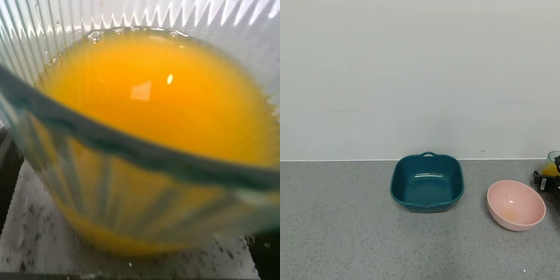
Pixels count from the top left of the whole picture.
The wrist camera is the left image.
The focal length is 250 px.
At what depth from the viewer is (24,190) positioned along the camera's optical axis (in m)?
0.119

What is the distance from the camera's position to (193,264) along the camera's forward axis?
117 mm

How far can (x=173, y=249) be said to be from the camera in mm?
110

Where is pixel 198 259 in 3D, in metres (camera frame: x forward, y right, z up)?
(0.119, 0.026, -0.054)

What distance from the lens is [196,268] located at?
0.382 ft

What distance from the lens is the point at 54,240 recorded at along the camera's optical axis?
0.361 ft

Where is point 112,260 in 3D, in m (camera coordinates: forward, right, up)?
(0.111, -0.012, -0.054)

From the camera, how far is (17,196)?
0.117 metres

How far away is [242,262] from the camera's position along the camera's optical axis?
0.401ft

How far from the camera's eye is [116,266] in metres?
0.111
